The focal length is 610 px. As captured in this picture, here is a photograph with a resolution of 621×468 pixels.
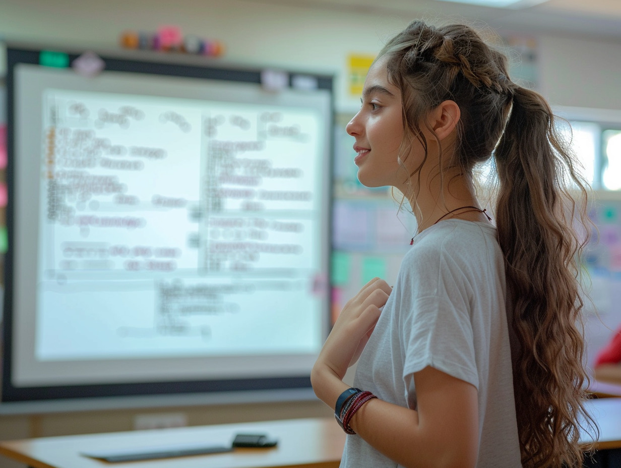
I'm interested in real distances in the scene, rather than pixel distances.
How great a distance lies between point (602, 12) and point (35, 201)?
321 centimetres

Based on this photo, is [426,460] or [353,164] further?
[353,164]

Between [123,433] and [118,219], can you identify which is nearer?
[123,433]

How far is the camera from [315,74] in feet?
11.0

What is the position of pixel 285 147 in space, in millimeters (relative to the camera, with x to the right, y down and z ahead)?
(-135, -471, 3301)

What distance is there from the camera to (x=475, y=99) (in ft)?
3.41

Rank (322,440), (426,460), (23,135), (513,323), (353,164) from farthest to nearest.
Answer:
(353,164), (23,135), (322,440), (513,323), (426,460)

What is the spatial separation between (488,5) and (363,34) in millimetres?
691

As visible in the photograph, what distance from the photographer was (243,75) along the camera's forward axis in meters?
3.22

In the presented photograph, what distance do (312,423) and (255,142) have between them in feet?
5.35

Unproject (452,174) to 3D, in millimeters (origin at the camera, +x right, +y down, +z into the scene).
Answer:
(243, -102, 1041)

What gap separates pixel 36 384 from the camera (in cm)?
288

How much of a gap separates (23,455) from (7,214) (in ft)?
4.81

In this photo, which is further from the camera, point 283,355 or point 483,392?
point 283,355

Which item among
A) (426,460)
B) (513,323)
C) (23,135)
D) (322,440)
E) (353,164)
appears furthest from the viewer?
(353,164)

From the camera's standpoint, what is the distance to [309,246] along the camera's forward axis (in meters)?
3.34

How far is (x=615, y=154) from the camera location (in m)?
4.12

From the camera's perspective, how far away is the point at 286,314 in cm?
329

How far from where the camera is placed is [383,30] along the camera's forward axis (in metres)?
3.51

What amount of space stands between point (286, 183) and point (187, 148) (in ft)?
1.81

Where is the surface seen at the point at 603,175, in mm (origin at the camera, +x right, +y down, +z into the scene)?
(1962, -394, 4082)

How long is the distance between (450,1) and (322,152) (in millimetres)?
1038

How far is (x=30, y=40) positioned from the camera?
113 inches
